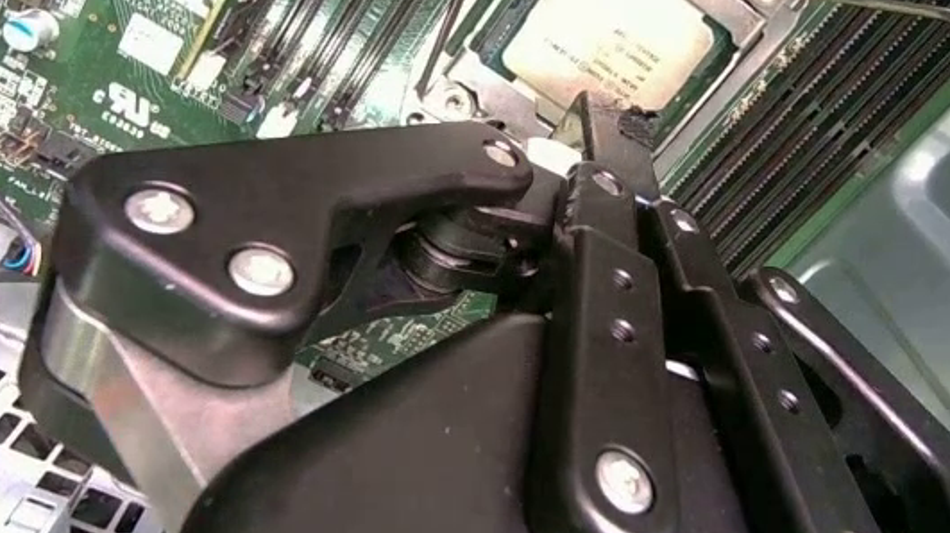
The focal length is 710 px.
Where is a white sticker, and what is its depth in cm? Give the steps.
Position in the image: (145, 42)
Edges: (126, 31), (175, 56)
Span in pixels = sqrt((175 - 126)^2 + (56 - 31)^2) = 55 px
Actual span: about 1.3 cm
Distance = focal length * actual span / span in pixels = 710 * 1.3 / 55 = 16.8 cm
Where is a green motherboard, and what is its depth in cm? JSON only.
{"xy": [224, 0], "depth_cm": 14.4}
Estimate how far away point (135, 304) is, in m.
0.065
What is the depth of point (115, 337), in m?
0.067
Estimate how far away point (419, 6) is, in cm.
17.7
